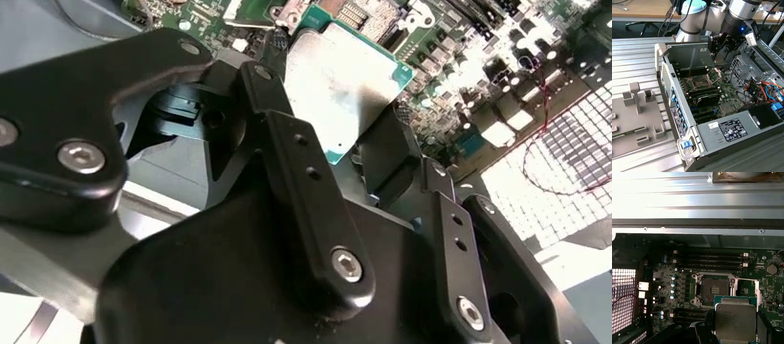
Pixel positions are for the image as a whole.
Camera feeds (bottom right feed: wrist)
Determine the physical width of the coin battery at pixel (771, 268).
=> Around 2.0 centimeters.
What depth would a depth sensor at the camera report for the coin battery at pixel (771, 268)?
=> Around 28.3 centimeters.
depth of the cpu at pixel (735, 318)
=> Around 14.8 centimeters.
